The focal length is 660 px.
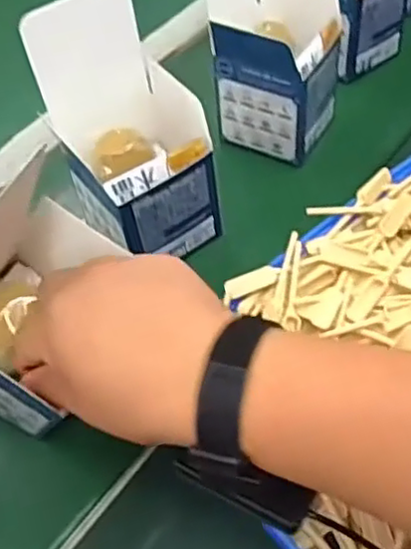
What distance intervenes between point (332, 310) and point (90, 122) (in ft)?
0.74

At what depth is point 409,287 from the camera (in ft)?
1.40

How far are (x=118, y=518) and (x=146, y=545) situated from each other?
2.4 centimetres

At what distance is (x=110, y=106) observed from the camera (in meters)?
0.50

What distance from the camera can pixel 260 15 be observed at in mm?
570

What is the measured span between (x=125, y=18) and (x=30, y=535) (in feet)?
1.19

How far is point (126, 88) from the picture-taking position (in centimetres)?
49.6

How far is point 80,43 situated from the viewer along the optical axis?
45.5cm

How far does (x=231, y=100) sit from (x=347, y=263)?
7.67 inches

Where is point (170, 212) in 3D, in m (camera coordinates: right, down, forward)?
(-0.023, -0.044, 0.479)

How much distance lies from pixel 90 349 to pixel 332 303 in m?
0.18

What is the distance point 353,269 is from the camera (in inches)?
17.59

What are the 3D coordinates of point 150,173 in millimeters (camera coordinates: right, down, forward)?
(-36, -69, 460)

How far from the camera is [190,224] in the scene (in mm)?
506

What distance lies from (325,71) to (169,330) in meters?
0.34

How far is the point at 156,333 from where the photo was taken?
29.9 cm

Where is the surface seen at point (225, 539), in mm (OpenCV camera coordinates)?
(13, 155, 387)

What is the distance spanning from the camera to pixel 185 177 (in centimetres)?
47.2
